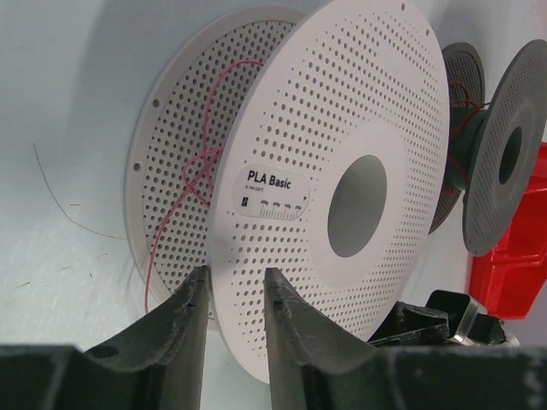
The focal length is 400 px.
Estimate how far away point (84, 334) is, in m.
0.193
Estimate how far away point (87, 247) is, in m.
0.181
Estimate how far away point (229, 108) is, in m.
0.211
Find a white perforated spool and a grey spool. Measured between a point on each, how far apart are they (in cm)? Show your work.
White perforated spool: at (347, 102), depth ≈ 17.5 cm
Grey spool: at (516, 116), depth ≈ 34.3 cm
Gap across the image ≈ 19.6 cm
Depth gap = 34.3 − 17.5 = 16.8 cm
Distance = √(gap across the image² + depth gap²) = √(19.6² + 16.8²) = 25.8 cm
